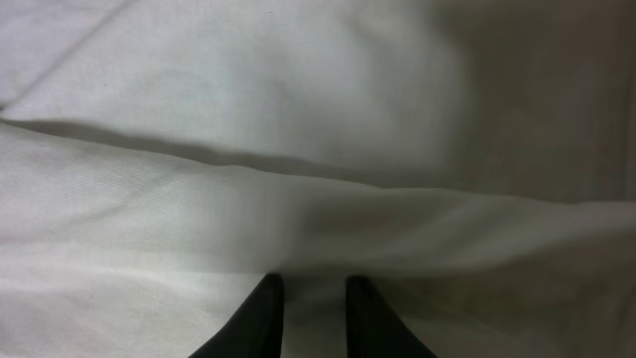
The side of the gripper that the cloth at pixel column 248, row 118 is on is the left.
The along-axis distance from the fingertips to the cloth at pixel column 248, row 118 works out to 0.031 m.
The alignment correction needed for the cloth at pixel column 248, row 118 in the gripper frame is 0.022 m to the left and 0.045 m up.
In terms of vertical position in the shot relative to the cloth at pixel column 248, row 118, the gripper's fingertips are further down.
